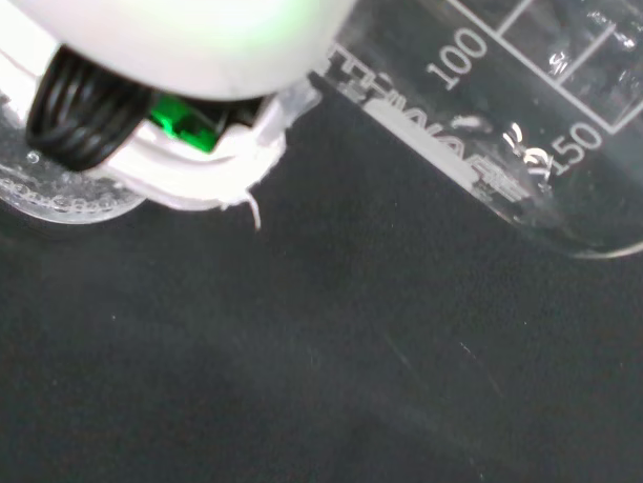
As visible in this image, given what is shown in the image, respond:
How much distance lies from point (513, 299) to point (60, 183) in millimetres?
197

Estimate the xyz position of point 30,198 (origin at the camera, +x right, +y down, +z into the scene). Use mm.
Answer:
(-89, -13, 198)

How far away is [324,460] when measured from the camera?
0.219 m

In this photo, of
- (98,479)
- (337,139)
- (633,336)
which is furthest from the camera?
(633,336)

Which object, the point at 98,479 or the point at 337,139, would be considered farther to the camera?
the point at 337,139

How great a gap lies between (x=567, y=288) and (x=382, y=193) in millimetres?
110

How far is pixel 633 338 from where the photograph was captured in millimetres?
326

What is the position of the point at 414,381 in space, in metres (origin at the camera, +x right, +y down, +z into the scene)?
(0.036, 0.055, 0.250)

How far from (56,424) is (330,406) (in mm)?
90

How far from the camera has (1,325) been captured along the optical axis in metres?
0.185

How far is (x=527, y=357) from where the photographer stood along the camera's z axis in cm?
28.5

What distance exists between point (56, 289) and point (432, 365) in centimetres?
14.3

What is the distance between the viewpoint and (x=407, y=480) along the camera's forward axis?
0.232m

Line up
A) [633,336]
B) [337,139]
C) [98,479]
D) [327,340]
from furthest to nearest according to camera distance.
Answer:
[633,336]
[337,139]
[327,340]
[98,479]

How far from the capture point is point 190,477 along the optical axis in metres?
0.196

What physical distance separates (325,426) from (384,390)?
0.097 feet

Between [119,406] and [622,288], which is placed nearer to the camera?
[119,406]

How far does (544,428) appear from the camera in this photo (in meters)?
0.275

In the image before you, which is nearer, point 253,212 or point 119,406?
point 119,406

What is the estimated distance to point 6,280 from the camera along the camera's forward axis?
0.190m

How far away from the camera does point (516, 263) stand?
303 millimetres

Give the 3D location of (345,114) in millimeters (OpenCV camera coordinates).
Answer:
(10, -56, 283)

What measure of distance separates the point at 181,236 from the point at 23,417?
0.075m
